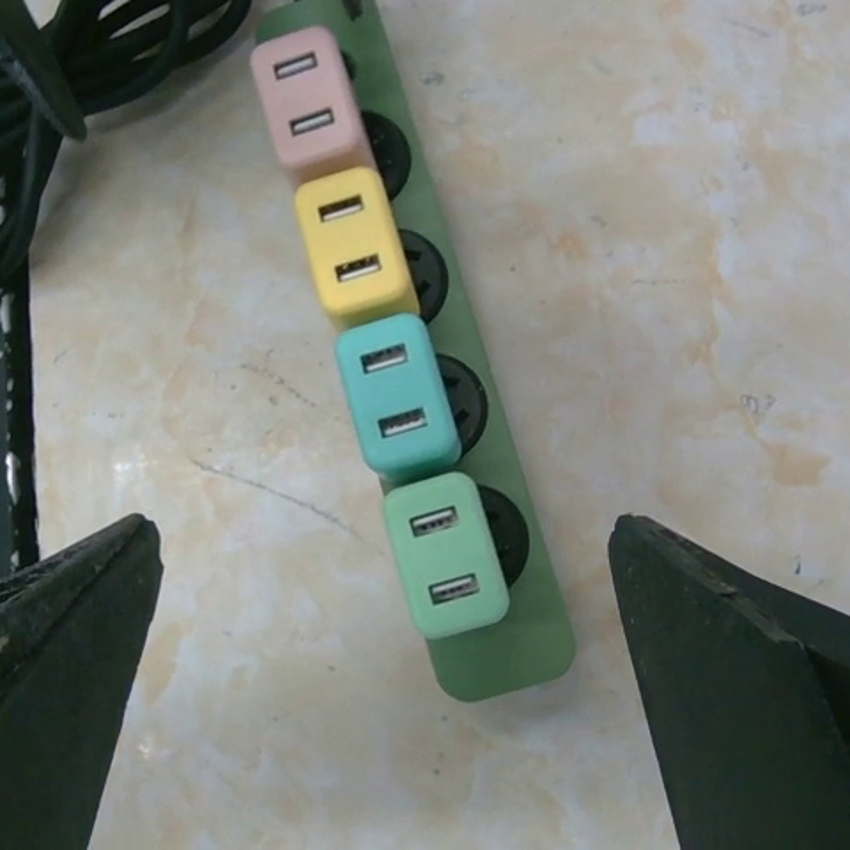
If you subtract the horizontal image position of the power strip near (505,656) from that of the yellow plug near (360,266), measured from the left edge, is the result positive?
No.
After mirroring the image left-to-right, which would appear higher, the power strip near (505,656) or the teal plug near (385,353)?
The teal plug.
Looking through the back of a transparency of this image, is the power strip near (505,656) on the left or right of the yellow plug near (360,266)?
Left.
Ranking the objects by how close they appear to the image's bottom edge, closest first, does the yellow plug near (360,266) rank above the power strip near (505,656)?
No.
